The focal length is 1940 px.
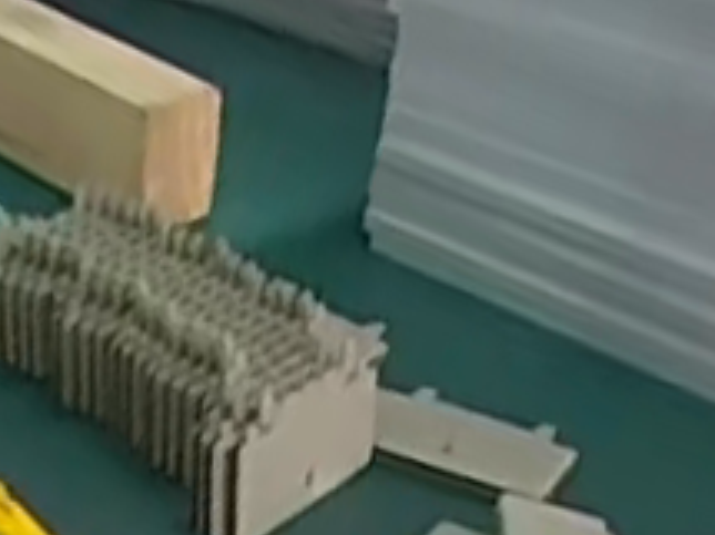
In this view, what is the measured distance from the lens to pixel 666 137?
78.1 centimetres

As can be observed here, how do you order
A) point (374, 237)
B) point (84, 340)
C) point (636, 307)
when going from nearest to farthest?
point (84, 340) < point (636, 307) < point (374, 237)

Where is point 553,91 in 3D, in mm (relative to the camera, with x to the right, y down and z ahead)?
(82, -74, 820)

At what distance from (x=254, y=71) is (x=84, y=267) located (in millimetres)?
429

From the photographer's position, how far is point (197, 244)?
0.77 meters

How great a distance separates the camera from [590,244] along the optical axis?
82.0cm

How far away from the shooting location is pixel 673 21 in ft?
2.53

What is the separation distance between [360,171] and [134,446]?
9.33 inches

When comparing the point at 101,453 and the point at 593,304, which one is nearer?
the point at 101,453

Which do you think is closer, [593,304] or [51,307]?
[51,307]

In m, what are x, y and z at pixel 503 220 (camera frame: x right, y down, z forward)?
(0.064, -0.020, 0.852)

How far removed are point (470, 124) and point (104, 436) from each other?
220 millimetres

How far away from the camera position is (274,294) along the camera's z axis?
745 millimetres

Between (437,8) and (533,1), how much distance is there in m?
0.05

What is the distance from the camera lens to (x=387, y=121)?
0.88 metres

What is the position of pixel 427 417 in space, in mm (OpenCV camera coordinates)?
(26, 57, 737)

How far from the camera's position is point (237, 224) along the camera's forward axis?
0.96 m

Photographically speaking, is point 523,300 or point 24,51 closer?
point 523,300

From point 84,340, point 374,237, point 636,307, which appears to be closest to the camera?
point 84,340

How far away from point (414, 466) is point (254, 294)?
0.09 meters

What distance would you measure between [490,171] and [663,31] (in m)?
0.11

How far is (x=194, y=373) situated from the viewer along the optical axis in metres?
0.69

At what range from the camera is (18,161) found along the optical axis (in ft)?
3.18
